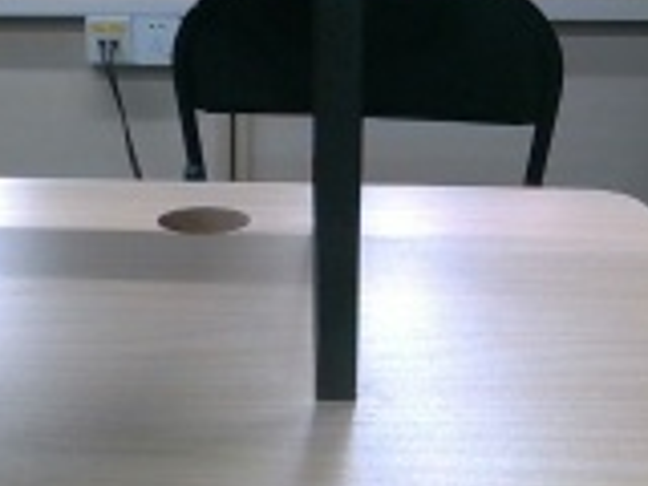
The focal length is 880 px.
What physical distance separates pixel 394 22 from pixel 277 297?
0.638m

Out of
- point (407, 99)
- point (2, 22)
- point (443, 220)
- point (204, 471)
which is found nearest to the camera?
point (204, 471)

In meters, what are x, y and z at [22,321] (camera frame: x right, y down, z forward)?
(-0.114, 0.030, 0.323)

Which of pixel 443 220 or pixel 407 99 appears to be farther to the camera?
pixel 407 99

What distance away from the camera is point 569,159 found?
1507mm

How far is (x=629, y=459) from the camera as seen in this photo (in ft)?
0.804

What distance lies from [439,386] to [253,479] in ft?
0.266

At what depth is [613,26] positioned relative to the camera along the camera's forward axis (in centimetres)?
145.1

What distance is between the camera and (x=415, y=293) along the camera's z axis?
369mm

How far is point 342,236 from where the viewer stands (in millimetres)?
227

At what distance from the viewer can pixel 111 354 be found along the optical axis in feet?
0.989

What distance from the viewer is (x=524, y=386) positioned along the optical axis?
0.287 metres

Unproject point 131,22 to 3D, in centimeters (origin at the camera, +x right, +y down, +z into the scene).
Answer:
(-33.7, -38.4, 150.5)

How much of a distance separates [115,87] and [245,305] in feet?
4.058

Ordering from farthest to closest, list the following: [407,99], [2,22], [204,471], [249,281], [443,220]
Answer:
[2,22] → [407,99] → [443,220] → [249,281] → [204,471]

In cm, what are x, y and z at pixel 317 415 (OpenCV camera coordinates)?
(-0.3, 5.1, 26.3)

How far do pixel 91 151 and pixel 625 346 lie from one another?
52.19 inches

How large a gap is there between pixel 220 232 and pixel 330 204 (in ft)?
0.785

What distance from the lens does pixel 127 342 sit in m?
0.310

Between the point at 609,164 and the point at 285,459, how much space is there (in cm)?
137.3

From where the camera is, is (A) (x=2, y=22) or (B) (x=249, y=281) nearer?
(B) (x=249, y=281)

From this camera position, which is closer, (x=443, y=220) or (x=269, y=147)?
(x=443, y=220)

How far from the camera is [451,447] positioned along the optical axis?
0.247 metres
